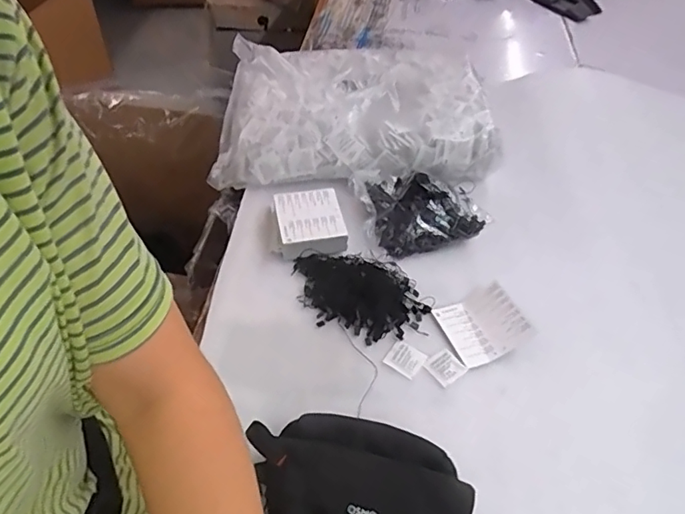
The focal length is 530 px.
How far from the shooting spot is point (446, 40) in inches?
46.93

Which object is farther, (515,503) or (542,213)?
(542,213)

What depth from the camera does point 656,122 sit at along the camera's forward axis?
41.32 inches

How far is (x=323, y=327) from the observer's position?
0.662 meters

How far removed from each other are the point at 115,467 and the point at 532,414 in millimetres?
432

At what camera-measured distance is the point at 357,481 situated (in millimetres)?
487

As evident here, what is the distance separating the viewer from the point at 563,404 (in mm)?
593

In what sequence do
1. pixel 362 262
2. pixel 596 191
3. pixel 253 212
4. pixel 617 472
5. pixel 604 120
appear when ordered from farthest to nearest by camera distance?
pixel 596 191 > pixel 604 120 > pixel 253 212 > pixel 362 262 > pixel 617 472

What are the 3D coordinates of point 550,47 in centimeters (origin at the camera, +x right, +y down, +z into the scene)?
(50.4, -50.9, 129.0)

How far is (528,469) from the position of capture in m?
0.559

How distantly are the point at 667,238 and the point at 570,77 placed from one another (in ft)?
1.432

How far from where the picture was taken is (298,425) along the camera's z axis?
20.78 inches

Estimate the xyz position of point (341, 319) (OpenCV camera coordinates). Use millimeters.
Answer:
(-2, 80, 669)

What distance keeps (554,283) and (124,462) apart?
4.197 feet

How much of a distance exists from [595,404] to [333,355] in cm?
29.7

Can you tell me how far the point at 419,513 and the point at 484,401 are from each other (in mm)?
173

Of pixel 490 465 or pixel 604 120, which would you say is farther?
pixel 604 120

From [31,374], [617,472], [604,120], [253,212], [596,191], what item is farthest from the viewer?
[596,191]

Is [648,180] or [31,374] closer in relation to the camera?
[31,374]

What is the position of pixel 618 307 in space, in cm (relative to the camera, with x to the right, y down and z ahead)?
(69.7, 12.9, 134.9)

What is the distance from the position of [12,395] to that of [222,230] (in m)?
0.820

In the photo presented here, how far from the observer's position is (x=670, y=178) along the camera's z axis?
112.4 centimetres

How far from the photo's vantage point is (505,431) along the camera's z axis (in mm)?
582
